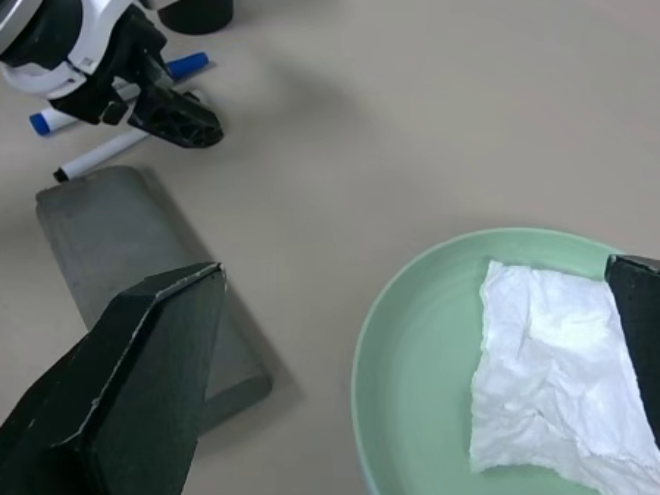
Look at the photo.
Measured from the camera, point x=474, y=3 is 48.0 cm away.
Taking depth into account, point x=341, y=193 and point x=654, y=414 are 26.5 cm apart.
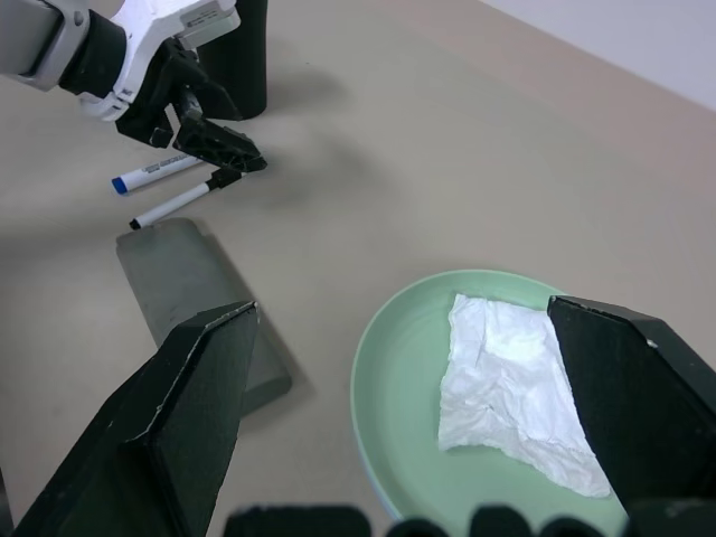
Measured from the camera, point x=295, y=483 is 23.2 cm away.
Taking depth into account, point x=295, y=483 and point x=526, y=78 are 53.1 cm apart.
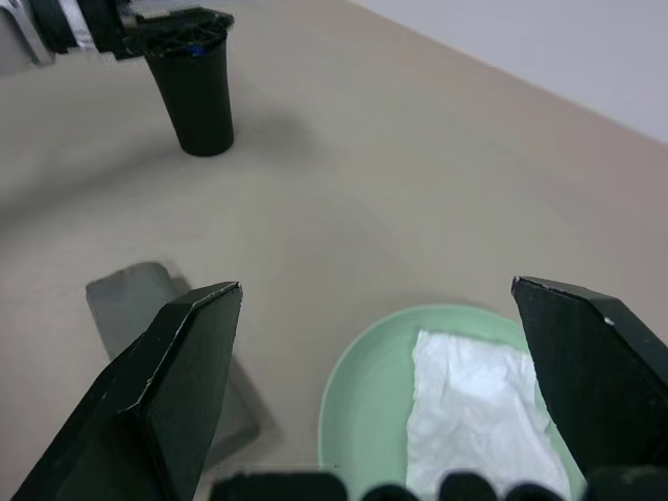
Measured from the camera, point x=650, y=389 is 6.1 cm away.
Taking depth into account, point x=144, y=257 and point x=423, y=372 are 23.6 cm apart.
